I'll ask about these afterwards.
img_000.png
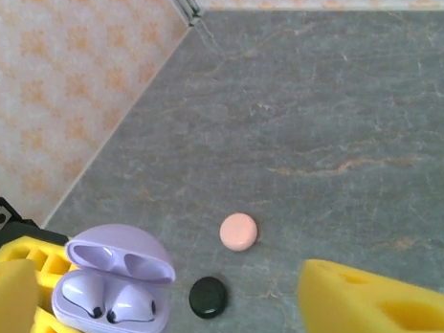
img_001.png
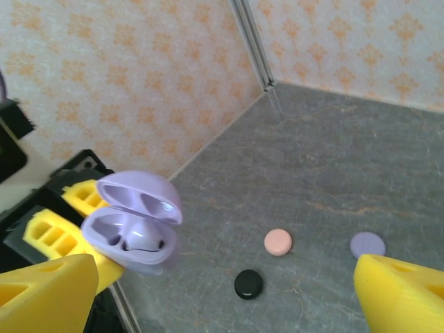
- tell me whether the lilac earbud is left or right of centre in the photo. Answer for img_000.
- Left
